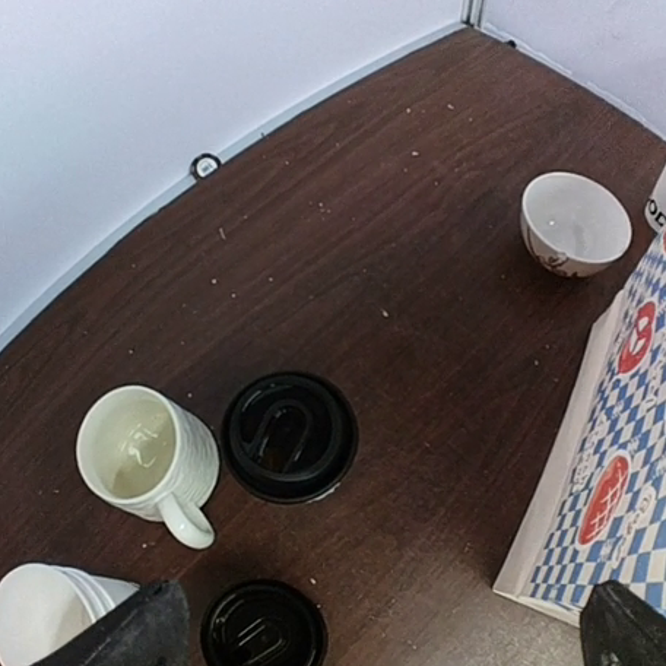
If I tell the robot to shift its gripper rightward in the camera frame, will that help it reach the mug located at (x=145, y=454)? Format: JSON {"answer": "no"}
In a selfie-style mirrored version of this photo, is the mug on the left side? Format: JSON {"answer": "no"}
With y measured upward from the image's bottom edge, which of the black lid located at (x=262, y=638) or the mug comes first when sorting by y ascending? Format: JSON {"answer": "the black lid"}
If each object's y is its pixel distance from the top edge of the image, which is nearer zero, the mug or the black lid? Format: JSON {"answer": "the mug"}
